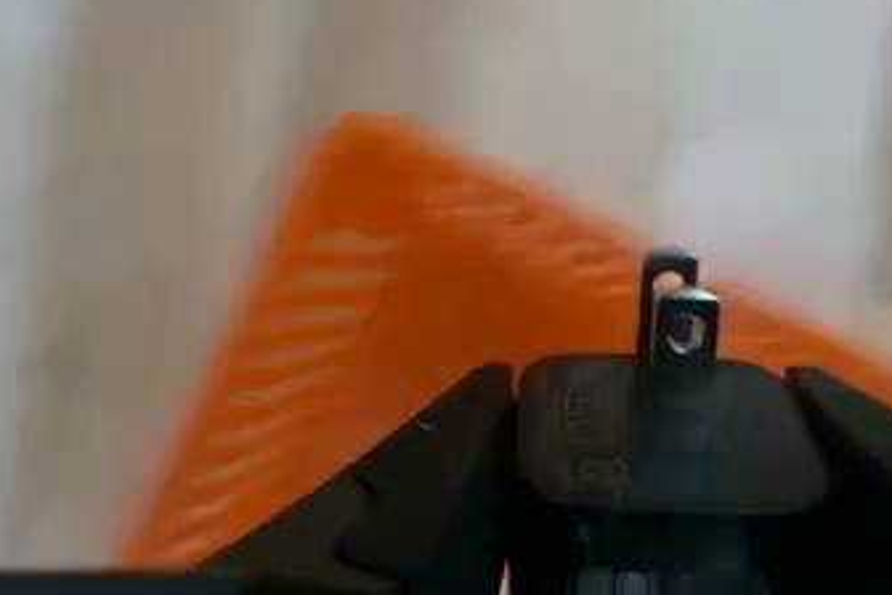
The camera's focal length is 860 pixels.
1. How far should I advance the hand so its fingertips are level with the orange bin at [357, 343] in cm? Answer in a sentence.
It's 7 cm.
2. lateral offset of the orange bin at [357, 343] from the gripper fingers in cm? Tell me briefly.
6 cm left, approximately.
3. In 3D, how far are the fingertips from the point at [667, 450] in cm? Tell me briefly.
About 3 cm.
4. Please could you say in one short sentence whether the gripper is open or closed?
The gripper appears to be closed around an object.
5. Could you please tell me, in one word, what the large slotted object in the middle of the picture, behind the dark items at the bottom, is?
Basket
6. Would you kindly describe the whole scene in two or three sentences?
A black object with two flat metal prongs, which looks like a power plug, is at the lower right between dark gripper fingers. Behind it is a blurry orange basket with slotted sides. The basket rests on a pale, streaky surface.
